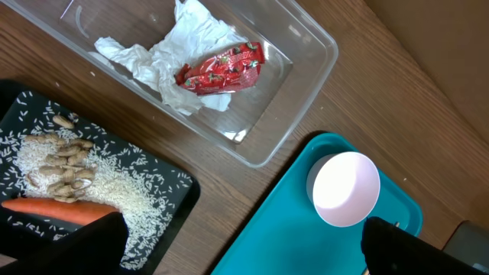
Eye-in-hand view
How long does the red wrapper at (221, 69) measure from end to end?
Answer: around 11.3 cm
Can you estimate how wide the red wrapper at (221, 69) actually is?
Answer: Roughly 5.0 cm.
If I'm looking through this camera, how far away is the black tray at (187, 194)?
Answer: Roughly 37.1 cm.
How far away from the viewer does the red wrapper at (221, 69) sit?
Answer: Looks like 30.7 cm.
